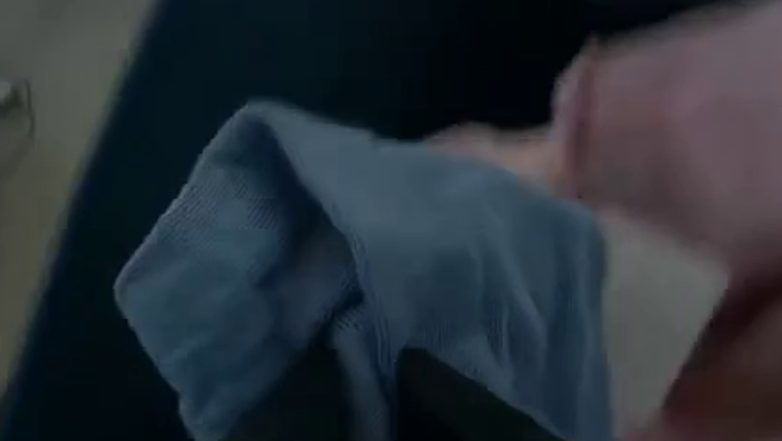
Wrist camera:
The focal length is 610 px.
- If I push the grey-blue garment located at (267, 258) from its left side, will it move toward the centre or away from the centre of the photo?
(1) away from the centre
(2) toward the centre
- (2)
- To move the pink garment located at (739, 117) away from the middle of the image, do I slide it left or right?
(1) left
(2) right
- (2)
